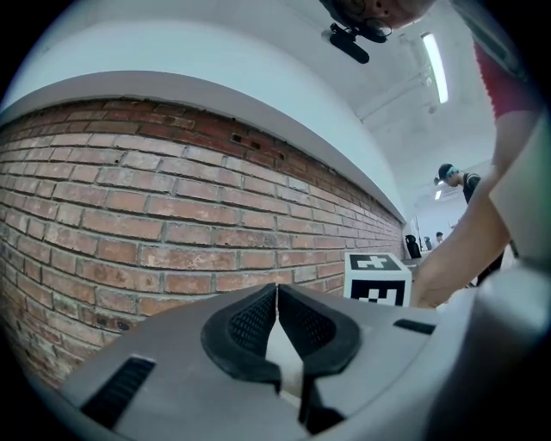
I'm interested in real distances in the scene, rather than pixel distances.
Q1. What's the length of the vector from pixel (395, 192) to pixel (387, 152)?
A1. approximately 156.8 centimeters

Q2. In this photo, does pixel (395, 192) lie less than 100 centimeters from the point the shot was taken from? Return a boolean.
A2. false

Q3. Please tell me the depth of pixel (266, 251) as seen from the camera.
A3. approximately 38.7 centimeters

